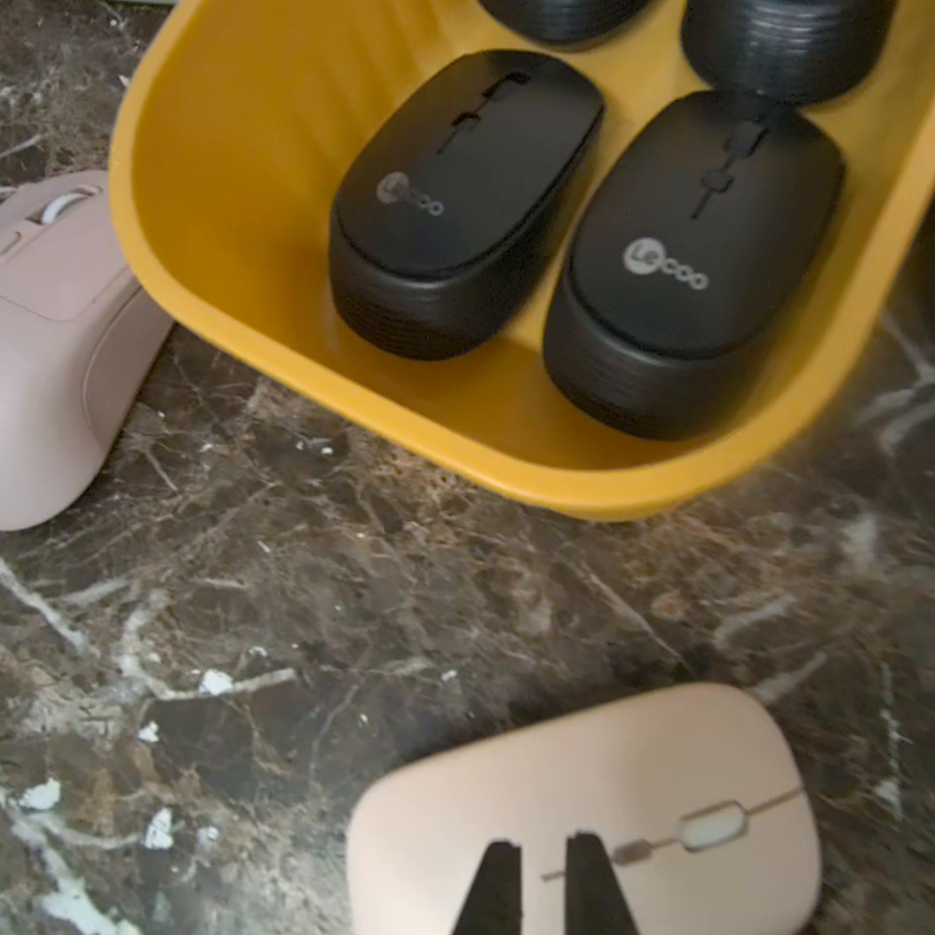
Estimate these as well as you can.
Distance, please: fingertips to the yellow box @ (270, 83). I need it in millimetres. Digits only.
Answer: 183
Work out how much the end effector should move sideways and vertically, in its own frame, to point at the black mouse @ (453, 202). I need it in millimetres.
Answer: left by 25, up by 89
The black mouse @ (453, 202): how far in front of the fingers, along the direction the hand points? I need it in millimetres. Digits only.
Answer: 113
